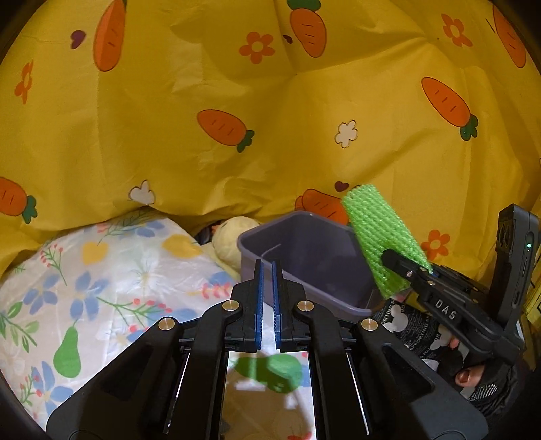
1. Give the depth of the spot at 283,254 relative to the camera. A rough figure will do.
46 cm
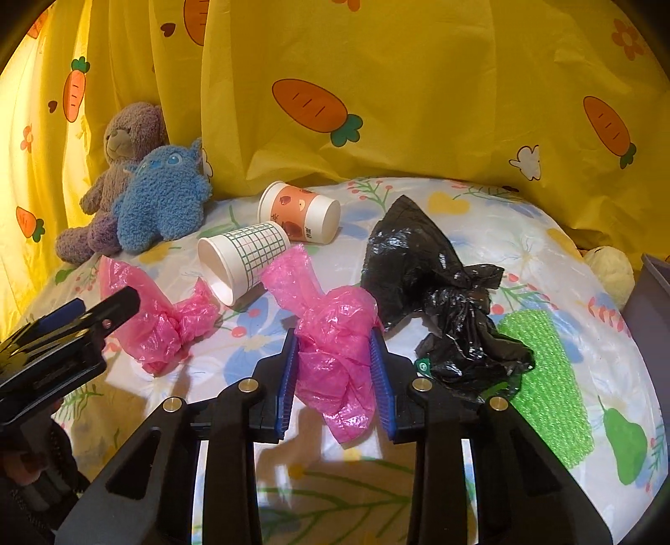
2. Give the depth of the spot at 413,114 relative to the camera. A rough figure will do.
31 cm
